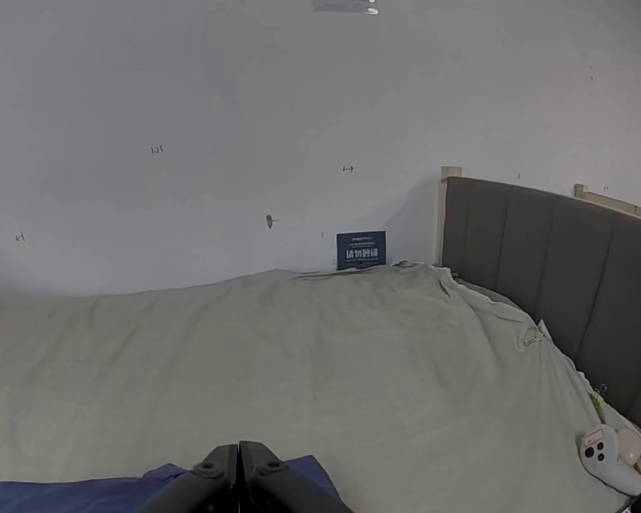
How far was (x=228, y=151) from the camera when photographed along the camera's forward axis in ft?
3.24

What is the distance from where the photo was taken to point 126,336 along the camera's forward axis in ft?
2.16

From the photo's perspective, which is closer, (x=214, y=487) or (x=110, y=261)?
(x=214, y=487)

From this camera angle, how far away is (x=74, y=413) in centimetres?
38.7

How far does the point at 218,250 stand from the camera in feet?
3.48

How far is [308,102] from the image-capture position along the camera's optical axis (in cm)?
99.6

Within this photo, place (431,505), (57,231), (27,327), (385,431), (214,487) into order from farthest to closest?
(57,231)
(27,327)
(385,431)
(431,505)
(214,487)

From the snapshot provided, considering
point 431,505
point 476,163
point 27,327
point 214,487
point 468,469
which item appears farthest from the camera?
point 476,163

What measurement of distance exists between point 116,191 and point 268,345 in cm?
77.5

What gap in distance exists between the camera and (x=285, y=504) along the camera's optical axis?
0.06 m

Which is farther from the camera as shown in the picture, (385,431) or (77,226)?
(77,226)

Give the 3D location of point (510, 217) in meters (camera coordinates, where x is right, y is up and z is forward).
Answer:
(0.470, 0.108, 0.724)

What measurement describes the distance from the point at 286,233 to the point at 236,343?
530 mm

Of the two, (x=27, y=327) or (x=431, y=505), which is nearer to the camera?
(x=431, y=505)

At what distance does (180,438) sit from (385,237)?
951 millimetres

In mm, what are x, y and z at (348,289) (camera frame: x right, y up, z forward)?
(79, -91, 910)

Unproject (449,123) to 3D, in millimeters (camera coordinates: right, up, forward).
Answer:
(487, 487, 1096)

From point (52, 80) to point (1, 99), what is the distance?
0.838ft

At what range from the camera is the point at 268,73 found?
946mm

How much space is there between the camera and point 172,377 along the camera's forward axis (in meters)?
0.51

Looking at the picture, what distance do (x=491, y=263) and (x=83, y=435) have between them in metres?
0.96

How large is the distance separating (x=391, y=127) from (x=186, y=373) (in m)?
0.98

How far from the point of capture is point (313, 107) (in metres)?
1.00
